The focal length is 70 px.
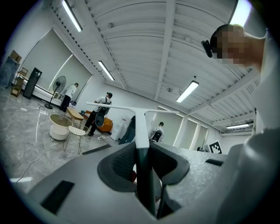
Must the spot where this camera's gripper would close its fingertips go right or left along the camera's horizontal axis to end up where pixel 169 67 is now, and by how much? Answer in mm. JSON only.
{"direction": "right", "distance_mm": 749}

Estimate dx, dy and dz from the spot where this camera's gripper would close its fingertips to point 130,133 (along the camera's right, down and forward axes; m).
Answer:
(-0.402, 0.850, 2.392)

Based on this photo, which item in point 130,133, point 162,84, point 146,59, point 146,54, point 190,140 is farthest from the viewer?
point 190,140

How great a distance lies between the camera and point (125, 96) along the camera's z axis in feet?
12.211

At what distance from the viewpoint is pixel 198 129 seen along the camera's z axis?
2857mm

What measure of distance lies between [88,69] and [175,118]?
17.917ft

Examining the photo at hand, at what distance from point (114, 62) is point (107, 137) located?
3131mm

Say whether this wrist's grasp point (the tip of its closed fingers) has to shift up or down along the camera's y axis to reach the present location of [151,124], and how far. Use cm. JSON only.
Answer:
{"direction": "down", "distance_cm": 63.6}

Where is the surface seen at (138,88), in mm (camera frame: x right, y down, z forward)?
(-110, -1161, 3279)

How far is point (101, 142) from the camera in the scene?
203.4cm

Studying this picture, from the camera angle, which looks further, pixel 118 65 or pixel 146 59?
pixel 118 65

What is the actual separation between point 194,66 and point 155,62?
0.977 meters

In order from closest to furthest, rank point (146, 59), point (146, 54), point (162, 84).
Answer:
1. point (146, 54)
2. point (146, 59)
3. point (162, 84)

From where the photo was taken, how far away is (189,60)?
3.366 feet

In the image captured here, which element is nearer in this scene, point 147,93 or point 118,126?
point 118,126

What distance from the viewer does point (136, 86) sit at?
3275 millimetres

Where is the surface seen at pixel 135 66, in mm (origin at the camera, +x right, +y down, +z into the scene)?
(-190, -1486, 1980)

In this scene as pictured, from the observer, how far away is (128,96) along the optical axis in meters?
3.726

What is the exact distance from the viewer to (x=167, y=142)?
117.94 inches

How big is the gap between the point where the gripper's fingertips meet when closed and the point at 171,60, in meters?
1.842

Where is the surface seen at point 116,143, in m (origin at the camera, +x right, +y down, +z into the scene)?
(-1.052, 1.397, 2.525)

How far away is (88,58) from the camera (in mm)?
2271

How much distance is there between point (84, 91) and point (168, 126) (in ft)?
16.724

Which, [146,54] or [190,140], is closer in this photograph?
[146,54]

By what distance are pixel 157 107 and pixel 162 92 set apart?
915 mm

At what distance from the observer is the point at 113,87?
3.968 m

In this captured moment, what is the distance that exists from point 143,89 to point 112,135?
2.691m
